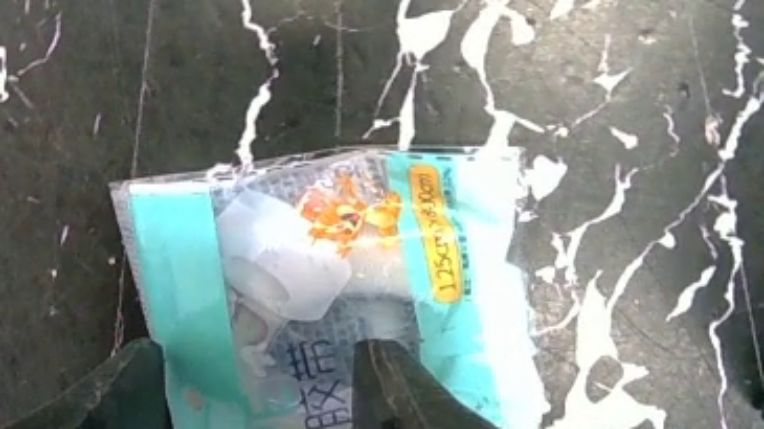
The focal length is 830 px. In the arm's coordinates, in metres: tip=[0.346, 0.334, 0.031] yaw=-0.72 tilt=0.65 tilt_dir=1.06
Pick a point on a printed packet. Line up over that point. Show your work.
Printed packet: pixel (268, 264)
Going straight down, the gripper lands at: (256, 353)
Offset right in the picture: about 0.003 m
Offset up in the picture: about 0.018 m
Picture right, in the arm's axes = (cos(yaw), sin(yaw)) = (cos(-0.72), sin(-0.72)) = (0.752, -0.659)
Picture up, in the arm's axes = (-sin(yaw), cos(yaw)) = (0.659, 0.752)
Move = offset right * picture right + offset up * picture up = 0.003 * (0.752, -0.659) + 0.018 * (0.659, 0.752) = (0.014, 0.012) m
New position = tip + move = (0.346, 0.334) + (0.014, 0.012) = (0.360, 0.346) m
Length of the move = sqrt(0.014^2 + 0.012^2) = 0.018 m
Lined up before the move (within 0.02 m)? 0.018 < 0.02, so yes
